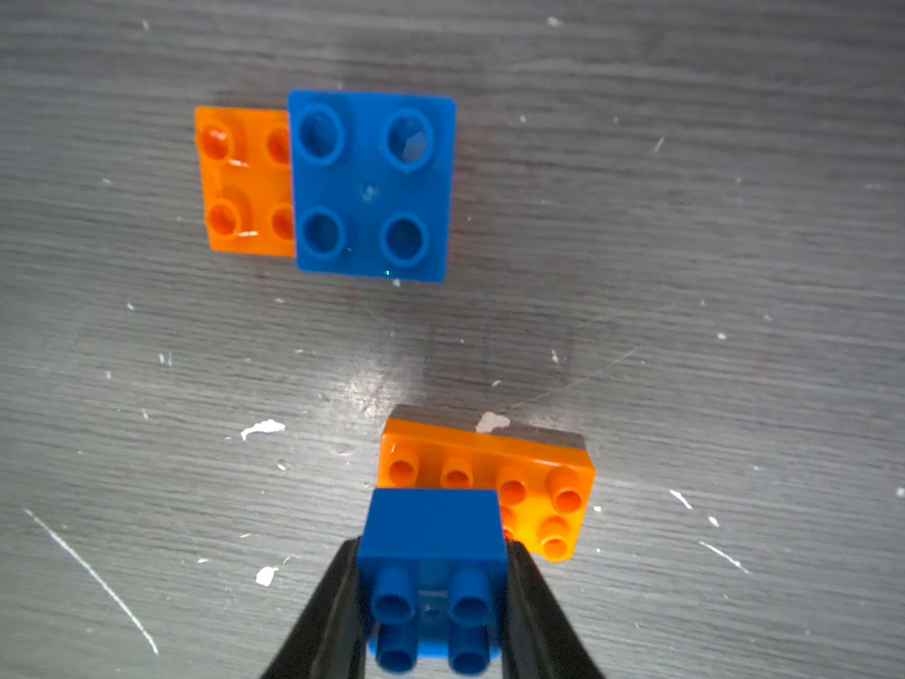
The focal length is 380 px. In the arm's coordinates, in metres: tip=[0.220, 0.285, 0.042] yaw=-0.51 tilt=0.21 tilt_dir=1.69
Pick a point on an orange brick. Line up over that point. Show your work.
Orange brick: pixel (541, 477)
Spot straight below the gripper: (450, 558)
Gap right in the picture ≈ 0.023 m
Gap up in the picture ≈ 0.010 m
Picture right, in the arm's axes = (cos(yaw), sin(yaw)) = (cos(-0.51), sin(-0.51)) = (0.873, -0.488)
Picture up, in the arm's axes = (-sin(yaw), cos(yaw)) = (0.488, 0.873)
Move = gap right × picture right + gap up × picture up = 0.023 × (0.873, -0.488) + 0.010 × (0.488, 0.873) = (0.025, -0.002) m
Target = tip + move = (0.220, 0.285) + (0.025, -0.002) = (0.245, 0.283) m
Length of the move = √(0.025² + (-0.002)²) = 0.025 m
Lined up before moving (within 0.02 m)? 0.025 ≥ 0.02, so no
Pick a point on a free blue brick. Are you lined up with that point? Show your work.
Free blue brick: pixel (371, 145)
Spot straight below the gripper: (450, 558)
Gap right in the picture ≈ -0.016 m
Gap up in the picture ≈ 0.088 m
Picture right, in the arm's axes = (cos(yaw), sin(yaw)) = (cos(-0.51), sin(-0.51)) = (0.873, -0.488)
Picture up, in the arm's axes = (-sin(yaw), cos(yaw)) = (0.488, 0.873)
Move = gap right × picture right + gap up × picture up = -0.016 × (0.873, -0.488) + 0.088 × (0.488, 0.873) = (0.029, 0.085) m
Target = tip + move = (0.220, 0.285) + (0.029, 0.085) = (0.249, 0.370) m
Length of the move = √(0.029² + 0.085²) = 0.090 m
Lined up (within 0.02 m)? 0.090 ≥ 0.02, so no
